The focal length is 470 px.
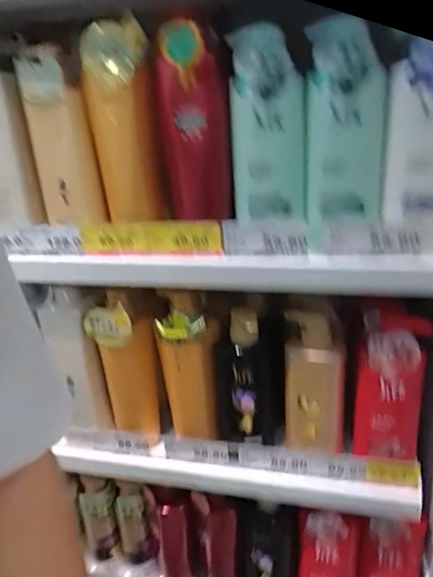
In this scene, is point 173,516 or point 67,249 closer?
point 67,249

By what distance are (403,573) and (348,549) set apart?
10.4 cm

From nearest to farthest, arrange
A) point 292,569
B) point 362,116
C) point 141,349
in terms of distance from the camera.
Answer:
point 362,116, point 141,349, point 292,569

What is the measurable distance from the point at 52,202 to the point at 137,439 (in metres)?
0.351

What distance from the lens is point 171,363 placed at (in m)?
0.613

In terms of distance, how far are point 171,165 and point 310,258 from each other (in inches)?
7.22

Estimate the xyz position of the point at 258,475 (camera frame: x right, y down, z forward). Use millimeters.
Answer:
(56, 254, 638)

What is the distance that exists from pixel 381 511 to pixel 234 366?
0.837 ft

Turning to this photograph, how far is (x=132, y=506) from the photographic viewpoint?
2.489ft

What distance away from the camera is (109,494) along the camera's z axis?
765 mm

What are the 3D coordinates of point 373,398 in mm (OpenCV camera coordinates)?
(191, 133, 574)

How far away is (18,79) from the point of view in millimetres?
531

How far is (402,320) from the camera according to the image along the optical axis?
53.6cm

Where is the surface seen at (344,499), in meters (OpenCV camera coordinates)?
(0.162, 0.268, 0.600)

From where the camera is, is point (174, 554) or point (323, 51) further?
point (174, 554)

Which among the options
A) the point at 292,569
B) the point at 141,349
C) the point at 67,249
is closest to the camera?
the point at 67,249

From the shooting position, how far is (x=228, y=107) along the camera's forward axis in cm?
49.4

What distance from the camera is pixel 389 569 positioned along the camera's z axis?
69.3cm

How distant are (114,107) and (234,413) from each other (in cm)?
40.2

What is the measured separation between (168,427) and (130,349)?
13.0 centimetres

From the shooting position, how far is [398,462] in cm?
58.8

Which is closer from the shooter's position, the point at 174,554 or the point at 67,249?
the point at 67,249

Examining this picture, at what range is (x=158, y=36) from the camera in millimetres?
477
